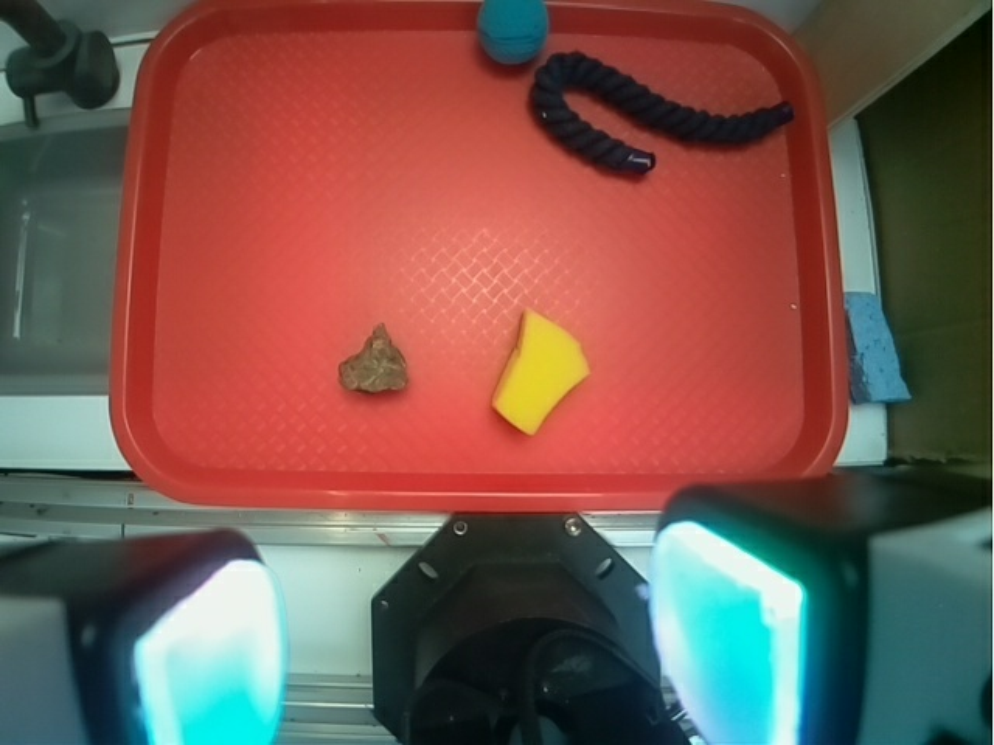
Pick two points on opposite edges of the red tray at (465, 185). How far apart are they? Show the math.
Actual size ≈ 41.1 cm
Opposite edges: (118, 255), (837, 255)
Size in pixels = 837 - 118 = 719 px
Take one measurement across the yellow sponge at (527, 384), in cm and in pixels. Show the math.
Actual size ≈ 5.5 cm
Opposite edges: (505, 419), (565, 330)
Size in pixels = √((565 - 505)² + (419 - 330)²) = 107 px
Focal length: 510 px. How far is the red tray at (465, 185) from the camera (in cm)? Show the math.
Depth = focal length · actual size / size in pixels = 510 · 41.1 / 719 = 29.2 cm
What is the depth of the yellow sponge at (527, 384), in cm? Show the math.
Depth = focal length · actual size / size in pixels = 510 · 5.5 / 107 = 26.2 cm
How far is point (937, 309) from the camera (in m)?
0.264
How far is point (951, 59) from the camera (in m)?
0.236
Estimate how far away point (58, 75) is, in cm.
28.7
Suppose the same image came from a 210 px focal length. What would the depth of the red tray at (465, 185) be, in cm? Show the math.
Depth = focal length · actual size / size in pixels = 210 · 41.1 / 719 = 12.0 cm
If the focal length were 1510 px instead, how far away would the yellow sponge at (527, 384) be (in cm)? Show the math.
Depth = focal length · actual size / size in pixels = 1510 · 5.5 / 107 = 77.6 cm
